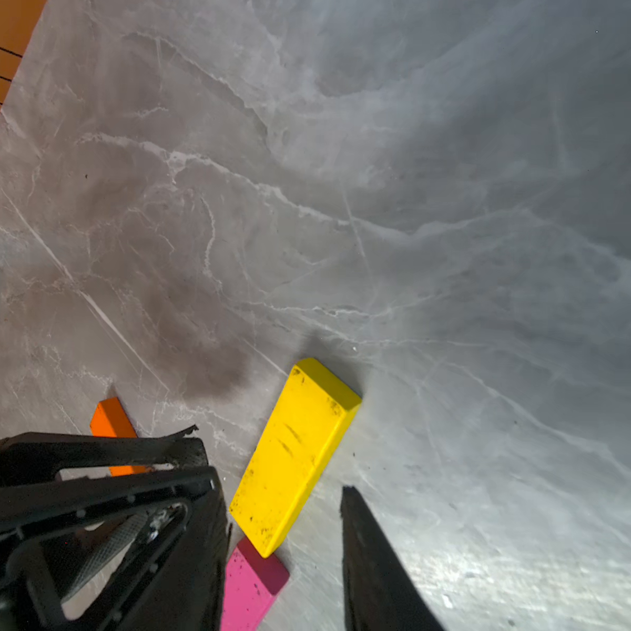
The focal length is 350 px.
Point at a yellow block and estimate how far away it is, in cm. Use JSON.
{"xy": [318, 404], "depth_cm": 14.4}
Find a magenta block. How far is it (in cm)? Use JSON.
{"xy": [255, 577], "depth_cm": 17.6}
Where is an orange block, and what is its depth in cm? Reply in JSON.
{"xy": [111, 424], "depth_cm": 25.8}
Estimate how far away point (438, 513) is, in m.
0.134
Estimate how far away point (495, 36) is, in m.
0.112
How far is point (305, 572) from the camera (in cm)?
17.6
